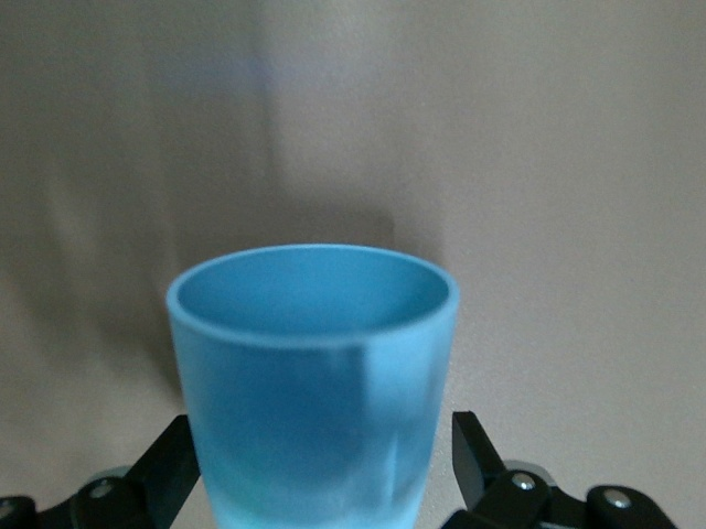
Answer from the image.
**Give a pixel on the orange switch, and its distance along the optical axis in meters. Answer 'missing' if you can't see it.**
missing

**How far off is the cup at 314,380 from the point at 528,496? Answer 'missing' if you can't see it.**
Around 0.057 metres.

